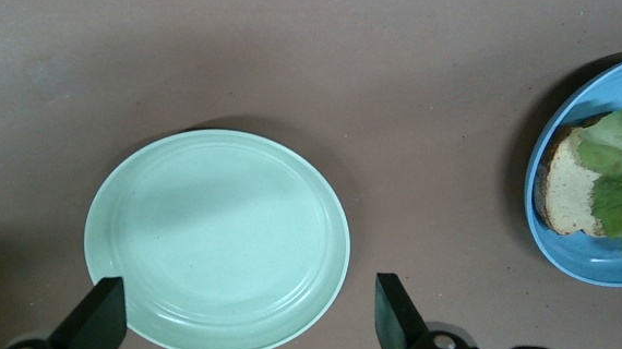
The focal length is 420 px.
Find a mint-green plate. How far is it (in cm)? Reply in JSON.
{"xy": [218, 240], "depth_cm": 34.0}
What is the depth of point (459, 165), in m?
0.34
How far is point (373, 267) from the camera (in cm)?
36.1
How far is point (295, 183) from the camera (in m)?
0.32
